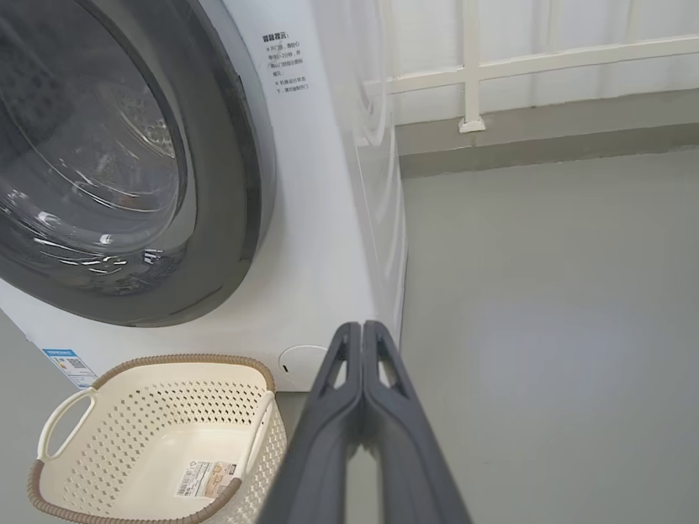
Please tell me the depth of pixel x=349, y=133 as seen from the camera. Report lengths in cm.
Answer:
37.5 cm
How far off is pixel x=479, y=362 from pixel x=370, y=312 in cm?
Answer:
23.4 cm
Tell me how far it is between pixel x=349, y=133 and pixel x=27, y=215. Report lengths in cm.
Answer:
40.1 cm
Tell me how far into the scene pixel x=370, y=312 sits, measured from the camera. Report lengths in cm.
Answer:
48.1 cm
